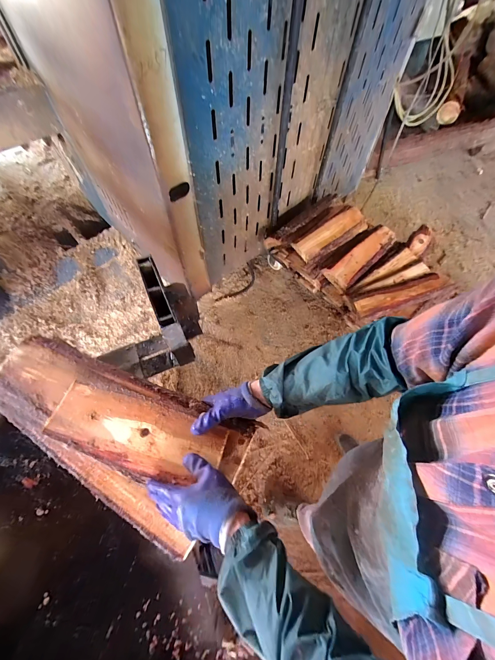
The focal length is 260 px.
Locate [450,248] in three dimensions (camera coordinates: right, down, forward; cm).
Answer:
(146.5, -58.4, 190.3)

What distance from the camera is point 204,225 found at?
3.897 feet

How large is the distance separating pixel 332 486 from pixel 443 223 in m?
2.203

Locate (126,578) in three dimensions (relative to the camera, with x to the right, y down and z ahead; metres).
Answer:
(-0.207, 0.425, 0.453)

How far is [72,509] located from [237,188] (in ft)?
4.027

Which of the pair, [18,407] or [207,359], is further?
[207,359]

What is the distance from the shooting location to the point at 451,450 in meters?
0.215

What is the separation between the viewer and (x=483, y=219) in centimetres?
211.1

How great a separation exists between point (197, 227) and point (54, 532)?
3.572ft

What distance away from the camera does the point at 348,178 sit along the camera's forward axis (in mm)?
1817

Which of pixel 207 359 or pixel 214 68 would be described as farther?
pixel 207 359

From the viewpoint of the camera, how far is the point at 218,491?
37.1 centimetres

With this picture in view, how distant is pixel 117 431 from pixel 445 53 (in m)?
2.072

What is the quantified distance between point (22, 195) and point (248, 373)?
228.8 cm

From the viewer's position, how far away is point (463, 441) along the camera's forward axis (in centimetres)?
20.5

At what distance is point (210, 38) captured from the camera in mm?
770

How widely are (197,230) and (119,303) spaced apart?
0.751 meters

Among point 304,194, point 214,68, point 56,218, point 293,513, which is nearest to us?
point 214,68

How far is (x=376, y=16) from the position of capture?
935mm

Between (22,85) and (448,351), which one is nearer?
(448,351)

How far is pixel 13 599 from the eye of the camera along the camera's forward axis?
17.21 inches

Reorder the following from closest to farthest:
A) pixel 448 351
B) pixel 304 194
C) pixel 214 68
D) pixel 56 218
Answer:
pixel 448 351 → pixel 214 68 → pixel 304 194 → pixel 56 218

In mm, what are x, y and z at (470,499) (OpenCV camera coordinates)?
(143, 108, 169)
